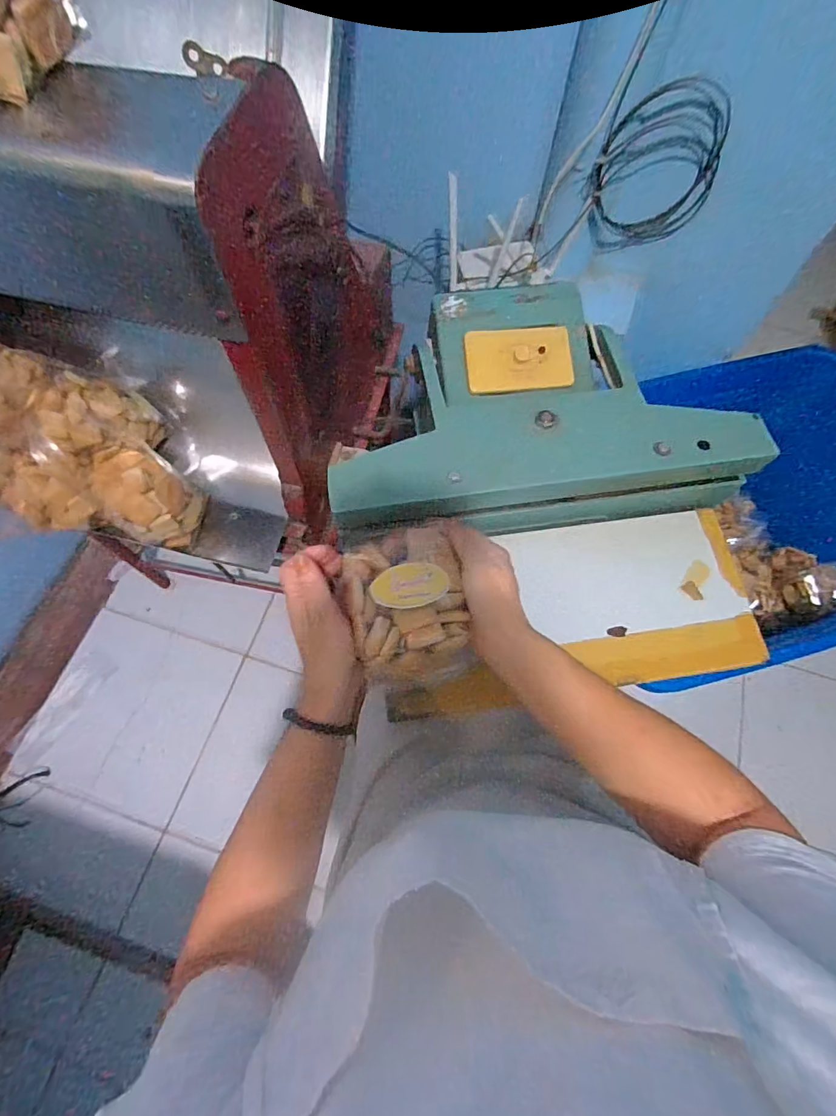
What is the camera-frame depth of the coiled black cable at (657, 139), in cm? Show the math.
Opposite edges: (692, 75), (617, 251)
Real size across the line of sight ≈ 29.9 cm
Size in pixels = √((692 - 617)² + (251 - 75)²) = 191 px
Focal length ≈ 480 px
Depth = focal length × real size / size in pixels = 480 × 29.9 / 191 = 75.1 cm
